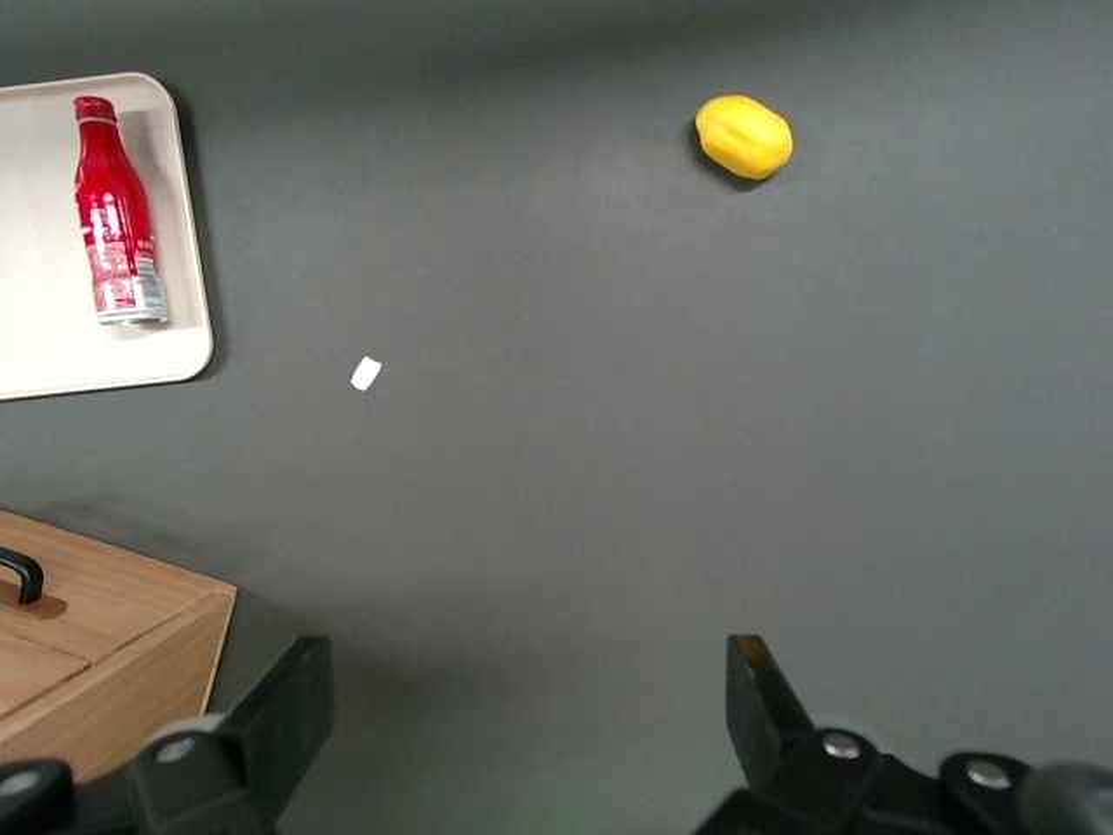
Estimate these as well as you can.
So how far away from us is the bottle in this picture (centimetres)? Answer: 56.7
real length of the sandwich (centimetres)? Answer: not in this picture
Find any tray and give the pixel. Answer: (53,340)
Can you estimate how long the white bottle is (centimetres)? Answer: white bottle not found
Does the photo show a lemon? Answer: yep
